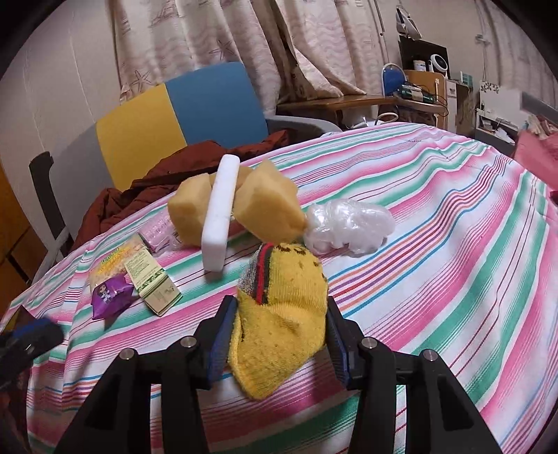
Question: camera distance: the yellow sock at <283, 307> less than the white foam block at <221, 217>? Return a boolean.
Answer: True

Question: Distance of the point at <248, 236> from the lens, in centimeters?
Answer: 21.4 cm

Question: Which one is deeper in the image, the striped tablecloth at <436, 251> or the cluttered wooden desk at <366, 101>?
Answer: The cluttered wooden desk

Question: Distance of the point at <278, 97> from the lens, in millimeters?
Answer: 1014 mm

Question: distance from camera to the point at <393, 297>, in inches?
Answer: 5.0 in

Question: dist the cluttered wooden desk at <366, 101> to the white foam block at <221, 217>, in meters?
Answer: 1.028 m

